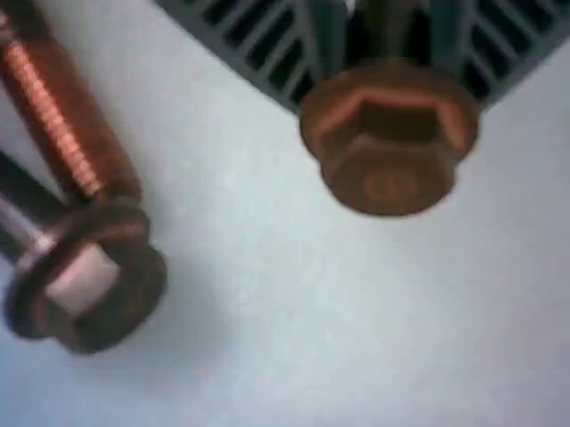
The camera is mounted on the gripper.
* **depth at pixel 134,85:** 5.4 in
